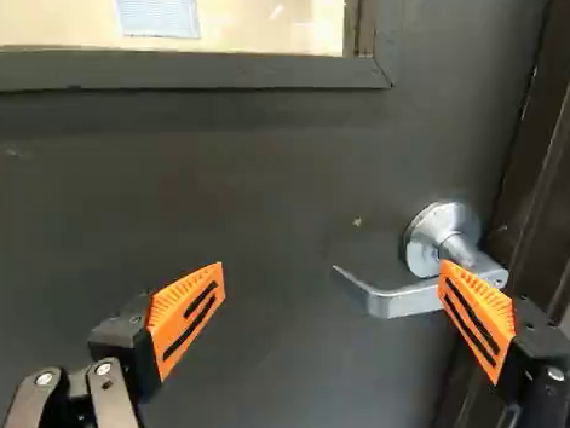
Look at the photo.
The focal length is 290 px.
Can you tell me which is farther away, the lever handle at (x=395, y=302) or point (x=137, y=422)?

lever handle at (x=395, y=302)

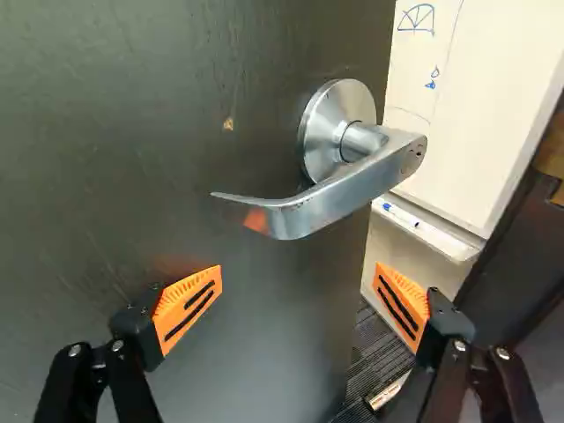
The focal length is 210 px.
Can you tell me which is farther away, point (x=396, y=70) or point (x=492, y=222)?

point (x=396, y=70)

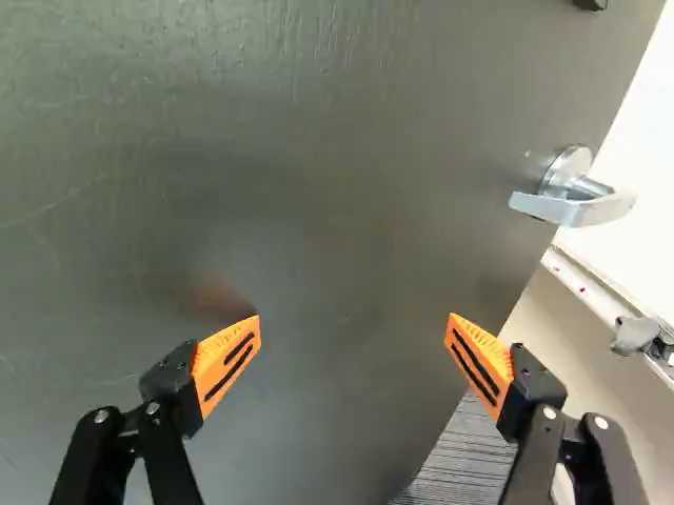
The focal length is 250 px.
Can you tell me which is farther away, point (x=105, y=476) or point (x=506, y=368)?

point (x=506, y=368)

